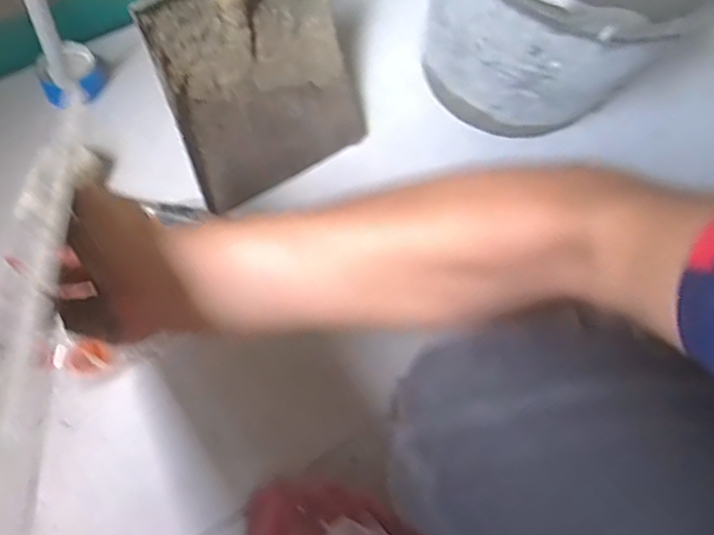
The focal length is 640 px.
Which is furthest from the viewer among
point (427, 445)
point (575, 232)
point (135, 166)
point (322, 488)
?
point (135, 166)

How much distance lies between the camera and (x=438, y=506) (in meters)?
0.266

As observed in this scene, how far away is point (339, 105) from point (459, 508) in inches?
23.00

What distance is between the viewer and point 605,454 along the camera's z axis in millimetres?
254

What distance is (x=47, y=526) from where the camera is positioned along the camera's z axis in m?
0.590

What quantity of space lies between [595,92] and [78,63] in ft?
2.000

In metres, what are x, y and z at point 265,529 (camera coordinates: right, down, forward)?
(-0.089, 0.232, 0.603)

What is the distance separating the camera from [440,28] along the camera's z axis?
75.0 cm

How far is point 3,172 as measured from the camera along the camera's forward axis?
787 mm

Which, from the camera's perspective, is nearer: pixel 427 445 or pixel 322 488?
pixel 427 445

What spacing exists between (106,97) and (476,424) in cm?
69.1

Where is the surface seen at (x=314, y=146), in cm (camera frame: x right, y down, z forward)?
(-5.6, -14.9, 77.1)

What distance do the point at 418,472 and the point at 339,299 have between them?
11.3 centimetres

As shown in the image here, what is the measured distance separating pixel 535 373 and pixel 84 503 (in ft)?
1.690

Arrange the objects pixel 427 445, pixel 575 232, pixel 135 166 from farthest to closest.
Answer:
pixel 135 166 → pixel 575 232 → pixel 427 445

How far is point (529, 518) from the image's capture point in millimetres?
261

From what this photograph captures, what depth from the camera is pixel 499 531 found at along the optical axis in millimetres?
262

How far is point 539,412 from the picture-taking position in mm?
258

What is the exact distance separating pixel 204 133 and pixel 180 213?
9.5 centimetres

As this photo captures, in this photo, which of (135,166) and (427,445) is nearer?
(427,445)

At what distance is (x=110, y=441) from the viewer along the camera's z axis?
63.6cm

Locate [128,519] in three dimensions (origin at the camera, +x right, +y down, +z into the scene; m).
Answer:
(-0.222, 0.237, 0.617)
